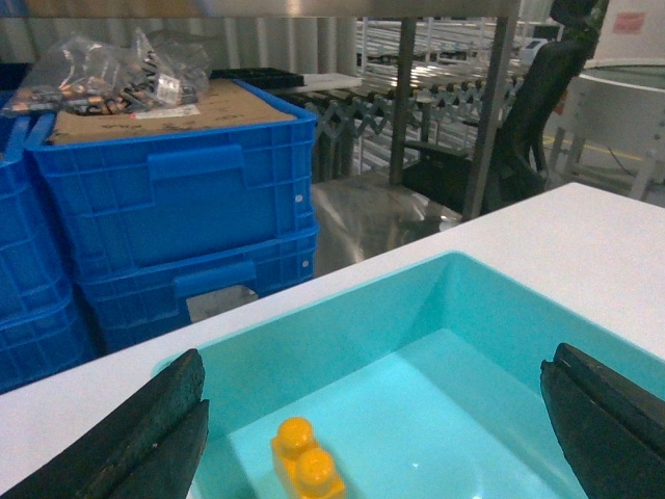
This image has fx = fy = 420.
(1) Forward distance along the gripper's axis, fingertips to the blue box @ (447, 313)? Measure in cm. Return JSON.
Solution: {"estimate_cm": 30.0}
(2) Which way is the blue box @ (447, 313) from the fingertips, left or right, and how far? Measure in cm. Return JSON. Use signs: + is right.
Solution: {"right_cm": 11.1}
